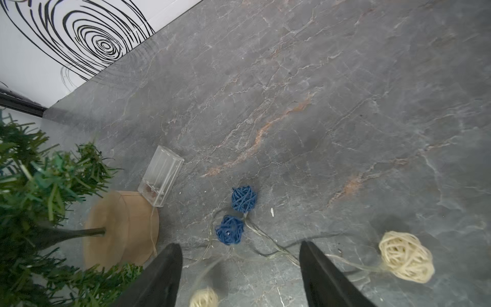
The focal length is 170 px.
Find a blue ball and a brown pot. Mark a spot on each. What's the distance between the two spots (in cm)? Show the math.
Blue ball: pixel (243, 195), depth ≈ 19.2 cm
Brown pot: pixel (121, 212), depth ≈ 23.6 cm
Offset in the image plane ≈ 16.9 cm
Depth offset = 23.6 − 19.2 = 4.4 cm
Straight-line distance = √(offset in the image plane² + depth offset²) = √(16.9² + 4.4²) = 17.5 cm
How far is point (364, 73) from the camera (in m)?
0.186
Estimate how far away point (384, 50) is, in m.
0.182
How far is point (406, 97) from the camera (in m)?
0.165
